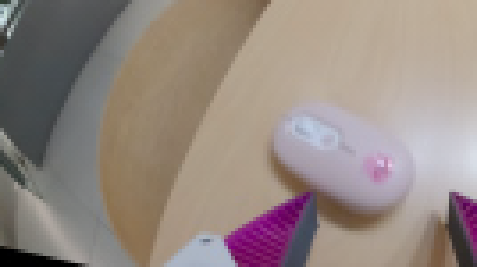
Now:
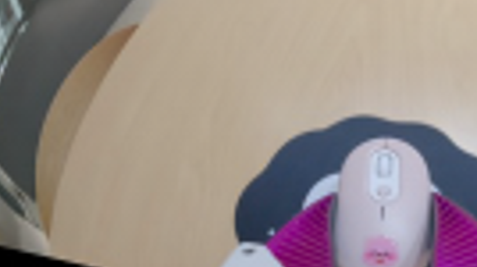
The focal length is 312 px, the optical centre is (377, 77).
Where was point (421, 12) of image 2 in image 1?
out of view
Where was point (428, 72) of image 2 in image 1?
out of view
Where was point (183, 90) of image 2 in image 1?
[431, 33]
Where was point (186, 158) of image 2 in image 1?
[475, 104]
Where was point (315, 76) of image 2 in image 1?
out of view
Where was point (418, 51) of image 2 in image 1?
out of view
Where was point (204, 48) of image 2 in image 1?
out of view
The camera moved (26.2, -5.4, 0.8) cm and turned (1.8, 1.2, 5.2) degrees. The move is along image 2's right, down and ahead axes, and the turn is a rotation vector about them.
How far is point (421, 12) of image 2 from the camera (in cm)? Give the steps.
Match in image 1: out of view, so can't triangulate
Depth by eye ≈ 37.5 cm
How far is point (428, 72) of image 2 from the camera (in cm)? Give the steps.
Match in image 1: out of view, so can't triangulate
Depth by eye ≈ 31.4 cm
